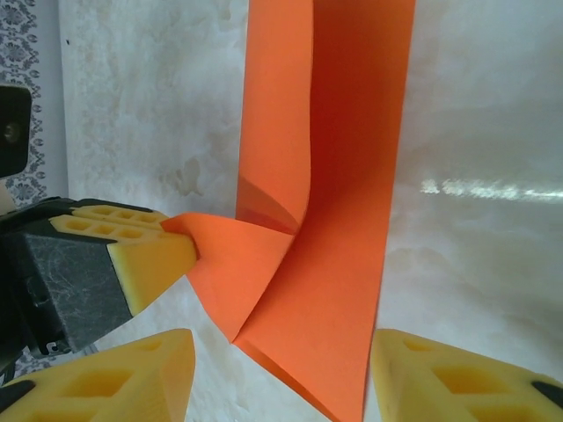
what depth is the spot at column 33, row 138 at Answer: Approximately 60.5 cm.
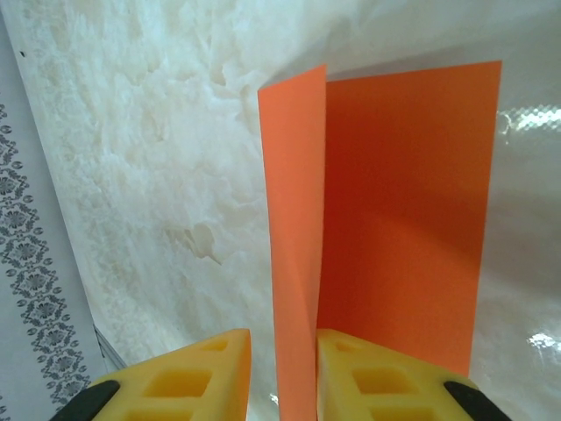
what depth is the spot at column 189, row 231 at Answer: Approximately 24.2 cm.
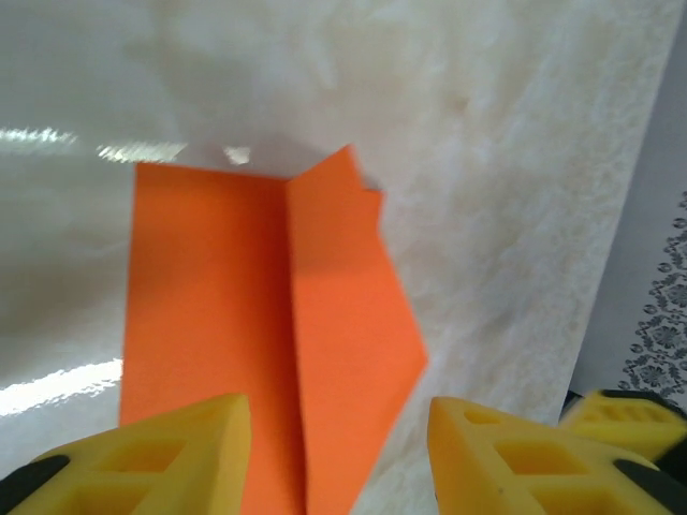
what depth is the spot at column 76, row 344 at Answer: Approximately 10.3 cm.
